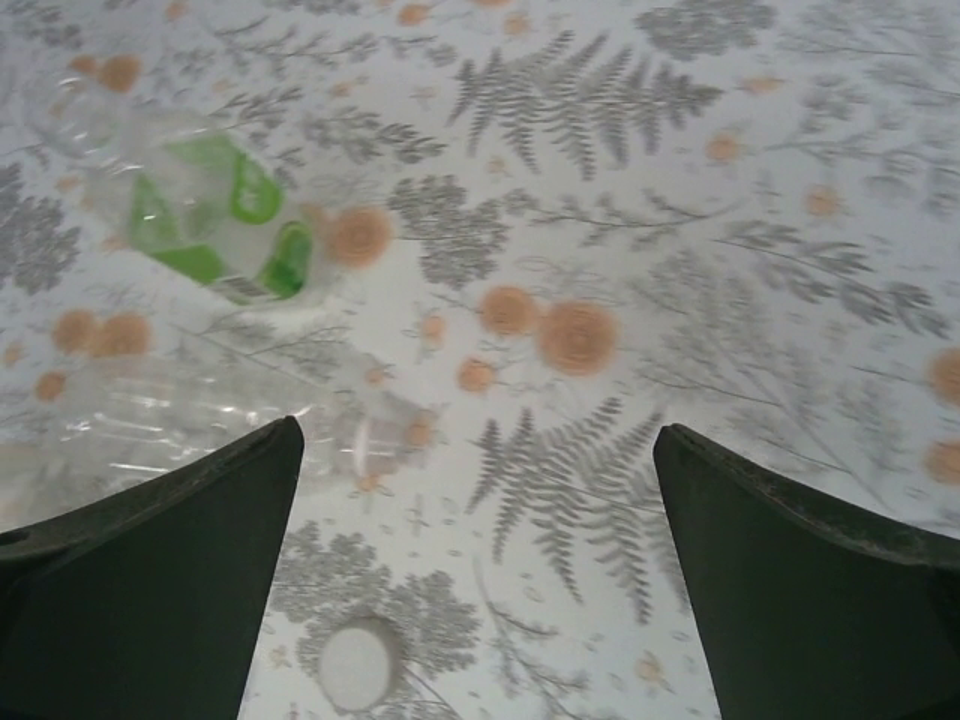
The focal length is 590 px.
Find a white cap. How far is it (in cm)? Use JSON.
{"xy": [362, 653], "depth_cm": 29.2}
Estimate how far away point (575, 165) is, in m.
0.335
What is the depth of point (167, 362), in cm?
36.6
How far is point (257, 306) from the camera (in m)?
0.361
